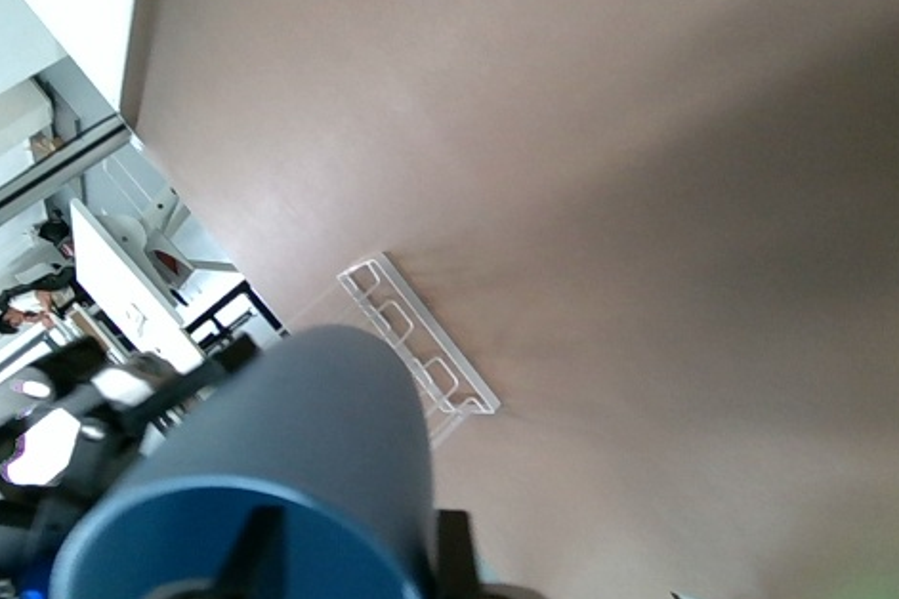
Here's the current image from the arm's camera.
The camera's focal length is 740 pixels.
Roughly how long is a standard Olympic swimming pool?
A standard Olympic swimming pool is 50 metres long.

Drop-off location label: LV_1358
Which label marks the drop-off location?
LV_1358

In the approach direction, what's the distance between the fingertips and the cup at (350, 414)? Use a full sentence.
The approach-axis offset between the TCP and the cup at (350, 414) is 0.007 meters.

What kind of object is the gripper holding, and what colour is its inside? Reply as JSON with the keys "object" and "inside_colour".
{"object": "cup", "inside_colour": "blue"}

How far above or below the gripper's pointing line does the cup at (350, 414) sit in the in-hand camera? Use a full sentence.
Measured in the wrist cam image, the cup at (350, 414)'s vertical distance from the end effector's aim line is 0.030 meters up.

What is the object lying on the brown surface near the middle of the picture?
A narrow whitish rack-like frame

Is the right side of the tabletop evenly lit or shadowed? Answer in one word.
Shadowed

